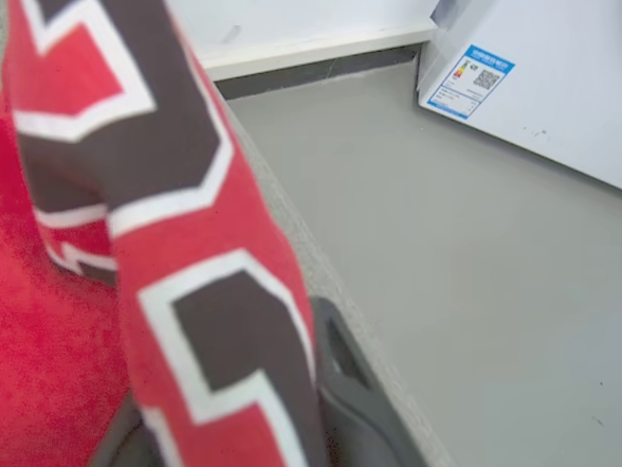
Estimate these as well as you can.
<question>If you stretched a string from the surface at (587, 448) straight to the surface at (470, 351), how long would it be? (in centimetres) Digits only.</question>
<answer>15.5</answer>
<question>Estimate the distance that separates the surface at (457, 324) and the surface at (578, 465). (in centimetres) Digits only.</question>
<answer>18.4</answer>
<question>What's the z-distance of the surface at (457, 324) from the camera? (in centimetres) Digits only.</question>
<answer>58.3</answer>
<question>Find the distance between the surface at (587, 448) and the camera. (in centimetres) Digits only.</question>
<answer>55.4</answer>
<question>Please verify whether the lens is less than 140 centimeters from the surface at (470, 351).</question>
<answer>yes</answer>
